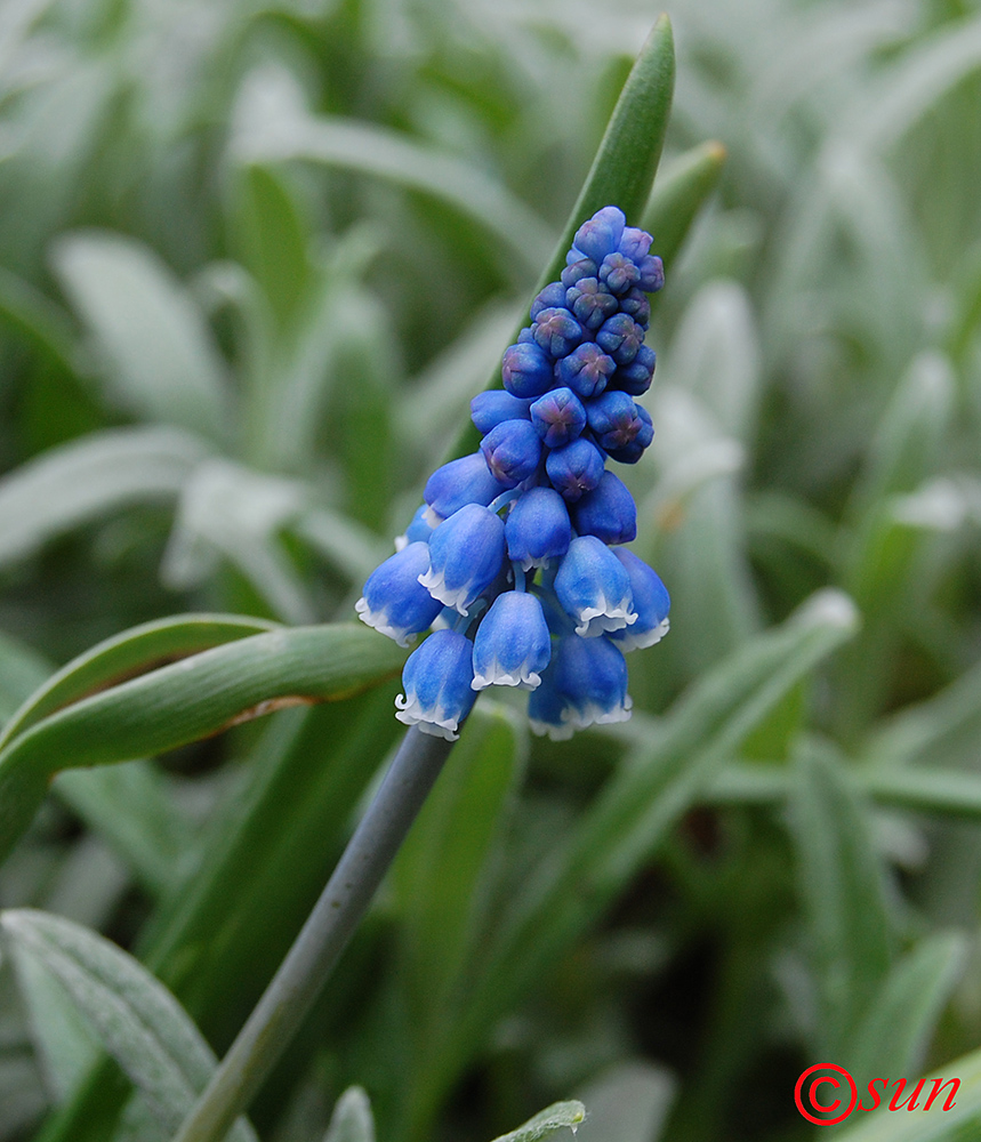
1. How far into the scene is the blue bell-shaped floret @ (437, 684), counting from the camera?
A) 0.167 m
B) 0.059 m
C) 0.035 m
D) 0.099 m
D
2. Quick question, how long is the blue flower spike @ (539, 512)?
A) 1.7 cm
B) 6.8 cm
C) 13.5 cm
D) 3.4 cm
D
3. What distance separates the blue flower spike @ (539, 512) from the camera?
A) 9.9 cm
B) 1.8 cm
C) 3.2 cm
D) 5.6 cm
A
